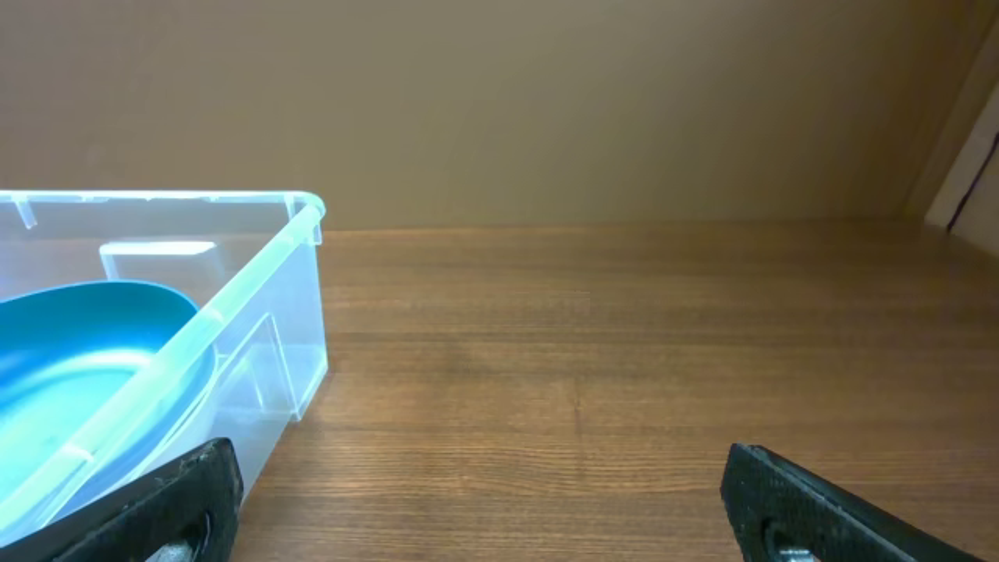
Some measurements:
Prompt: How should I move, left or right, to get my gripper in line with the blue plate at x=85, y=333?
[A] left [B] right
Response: [A]

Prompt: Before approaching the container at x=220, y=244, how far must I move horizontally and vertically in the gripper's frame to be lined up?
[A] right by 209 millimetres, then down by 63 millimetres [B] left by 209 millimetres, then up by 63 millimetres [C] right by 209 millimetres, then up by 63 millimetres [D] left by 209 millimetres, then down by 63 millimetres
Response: [D]

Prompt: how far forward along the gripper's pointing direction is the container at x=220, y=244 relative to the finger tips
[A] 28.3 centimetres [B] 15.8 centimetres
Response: [A]

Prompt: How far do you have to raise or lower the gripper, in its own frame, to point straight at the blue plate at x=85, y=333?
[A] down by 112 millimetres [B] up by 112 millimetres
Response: [A]

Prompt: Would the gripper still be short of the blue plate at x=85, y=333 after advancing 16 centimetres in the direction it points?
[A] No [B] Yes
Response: [B]

